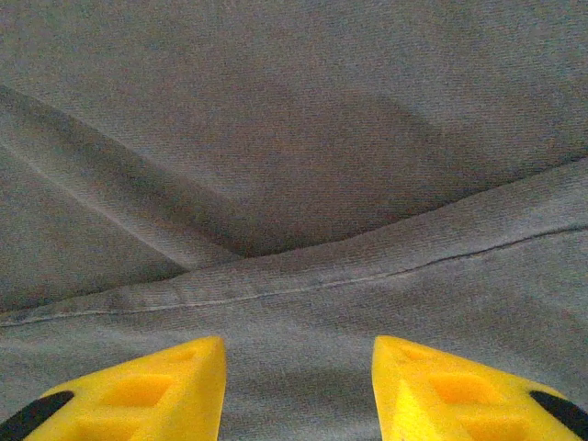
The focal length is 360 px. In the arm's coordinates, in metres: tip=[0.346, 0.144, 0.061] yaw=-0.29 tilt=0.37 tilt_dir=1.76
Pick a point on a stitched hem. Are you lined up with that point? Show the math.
Stitched hem: at (367, 276)
Going straight down, the gripper lands at: (319, 295)
Gap right in the picture ~ 0.017 m
Gap up in the picture ~ 0.008 m
Picture right, in the arm's axes = (cos(yaw), sin(yaw)) = (cos(-0.29), sin(-0.29)) = (0.958, -0.286)
Picture up, in the arm's axes = (-sin(yaw), cos(yaw)) = (0.286, 0.958)
Move = gap right * picture right + gap up * picture up = 0.017 * (0.958, -0.286) + 0.008 * (0.286, 0.958) = (0.019, 0.003) m
Target = tip + move = (0.346, 0.144) + (0.019, 0.003) = (0.365, 0.147) m
Distance to move = sqrt(0.019**2 + 0.003**2) = 0.019 m
Lined up (within 0.02 m)? 0.019 < 0.02, so yes
